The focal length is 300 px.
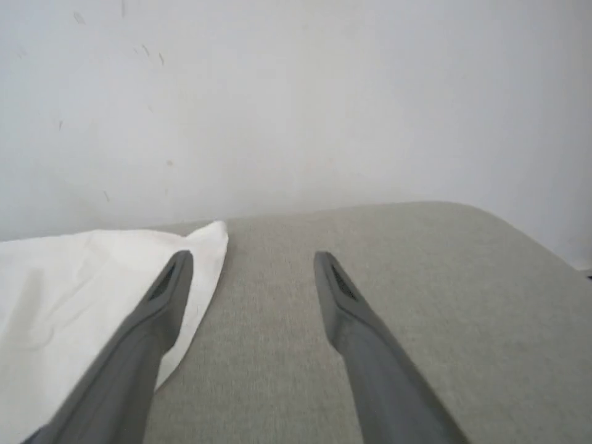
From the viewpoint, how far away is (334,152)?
50.4 cm

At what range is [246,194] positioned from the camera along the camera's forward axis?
1.709 ft

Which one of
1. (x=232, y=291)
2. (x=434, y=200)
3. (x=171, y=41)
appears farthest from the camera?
(x=434, y=200)

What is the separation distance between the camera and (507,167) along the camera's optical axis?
566 millimetres

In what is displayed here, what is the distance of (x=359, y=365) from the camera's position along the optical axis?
75 mm

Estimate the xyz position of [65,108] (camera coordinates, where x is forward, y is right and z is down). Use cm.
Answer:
(40.2, -34.2, -16.9)

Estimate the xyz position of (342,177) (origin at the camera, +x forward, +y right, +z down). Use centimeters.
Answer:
(53.1, 7.7, -7.5)

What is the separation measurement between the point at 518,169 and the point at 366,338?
626 millimetres

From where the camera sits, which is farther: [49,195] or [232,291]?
[49,195]

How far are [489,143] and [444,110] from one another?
108mm

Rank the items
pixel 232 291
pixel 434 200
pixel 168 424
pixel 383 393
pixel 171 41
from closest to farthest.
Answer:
pixel 383 393 → pixel 168 424 → pixel 232 291 → pixel 171 41 → pixel 434 200

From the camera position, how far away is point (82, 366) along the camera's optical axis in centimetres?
18.7

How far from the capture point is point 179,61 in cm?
39.7

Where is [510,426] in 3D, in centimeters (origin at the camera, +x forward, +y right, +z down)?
(17.6, 11.7, 11.2)

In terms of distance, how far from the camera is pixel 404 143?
51.5cm

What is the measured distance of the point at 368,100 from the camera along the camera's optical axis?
0.47 metres

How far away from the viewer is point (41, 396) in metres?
0.17

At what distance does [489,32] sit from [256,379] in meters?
0.53

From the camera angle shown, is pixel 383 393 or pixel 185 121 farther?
pixel 185 121

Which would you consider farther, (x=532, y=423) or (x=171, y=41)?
(x=171, y=41)

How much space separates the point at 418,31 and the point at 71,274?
518 millimetres

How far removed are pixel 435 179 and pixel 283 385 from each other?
479 millimetres

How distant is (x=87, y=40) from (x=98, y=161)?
17.6 cm
